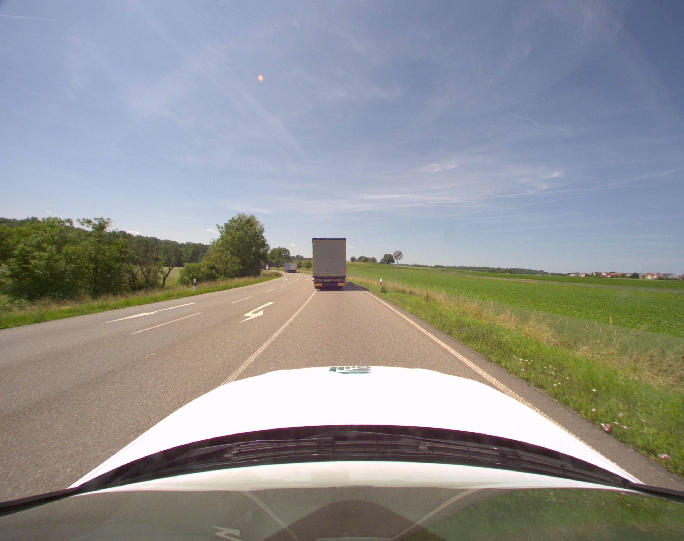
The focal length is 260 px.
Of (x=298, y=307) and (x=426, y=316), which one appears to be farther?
(x=298, y=307)

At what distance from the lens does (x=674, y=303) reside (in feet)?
93.8

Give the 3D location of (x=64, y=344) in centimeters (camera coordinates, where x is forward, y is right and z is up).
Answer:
(546, -603, -158)

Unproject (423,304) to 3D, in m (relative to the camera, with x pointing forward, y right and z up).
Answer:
(10.39, 3.10, -1.43)

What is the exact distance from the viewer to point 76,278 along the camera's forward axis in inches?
664

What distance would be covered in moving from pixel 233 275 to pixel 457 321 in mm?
46873

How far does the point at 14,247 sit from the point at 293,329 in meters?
20.0

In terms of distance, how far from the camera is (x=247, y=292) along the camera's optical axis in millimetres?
18491

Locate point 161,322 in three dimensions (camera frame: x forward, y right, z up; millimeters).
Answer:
(7886, -5714, -1612)

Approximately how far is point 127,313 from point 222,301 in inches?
170

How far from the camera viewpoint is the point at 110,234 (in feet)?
71.3

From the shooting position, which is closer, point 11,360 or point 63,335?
point 11,360

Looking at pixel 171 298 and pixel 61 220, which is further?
pixel 61 220

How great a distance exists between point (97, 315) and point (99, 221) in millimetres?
14305

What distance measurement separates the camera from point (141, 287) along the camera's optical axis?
73.8 feet

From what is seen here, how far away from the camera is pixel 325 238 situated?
18780mm

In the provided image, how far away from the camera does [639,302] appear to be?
3059cm

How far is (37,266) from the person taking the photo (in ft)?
44.6

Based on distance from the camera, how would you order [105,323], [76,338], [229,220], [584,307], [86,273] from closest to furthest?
[76,338] → [105,323] → [86,273] → [584,307] → [229,220]

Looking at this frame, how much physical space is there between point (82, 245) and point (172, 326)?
50.9 ft

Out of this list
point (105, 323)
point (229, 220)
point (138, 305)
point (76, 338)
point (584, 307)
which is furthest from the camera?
point (229, 220)

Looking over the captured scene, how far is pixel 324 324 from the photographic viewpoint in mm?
7471

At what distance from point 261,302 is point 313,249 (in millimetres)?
6959
